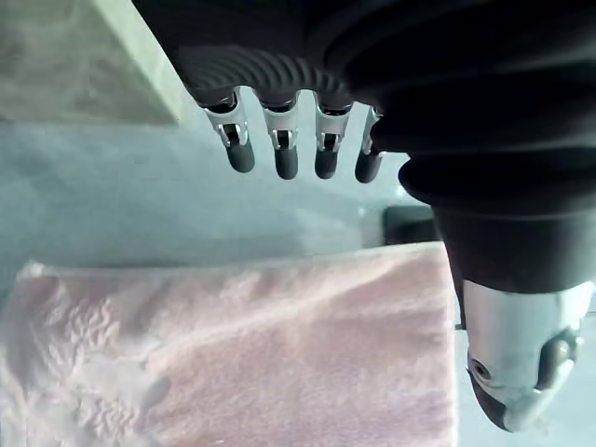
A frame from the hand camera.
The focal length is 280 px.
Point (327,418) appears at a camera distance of 8.2 in.
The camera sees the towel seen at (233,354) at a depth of 8.2 in.
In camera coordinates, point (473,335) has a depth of 3.1 in.
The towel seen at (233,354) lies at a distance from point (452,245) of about 7.4 in.
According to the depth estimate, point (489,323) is 2.8 in from the camera.
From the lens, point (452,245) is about 2.7 in away.
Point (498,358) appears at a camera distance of 3.0 in.
